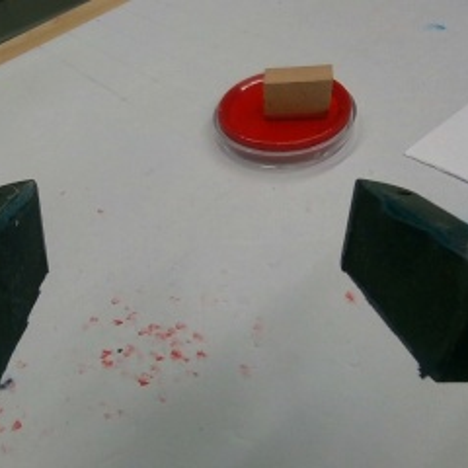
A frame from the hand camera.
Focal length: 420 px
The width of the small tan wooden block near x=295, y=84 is 3 cm.
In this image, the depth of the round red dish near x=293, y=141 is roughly 22 cm.
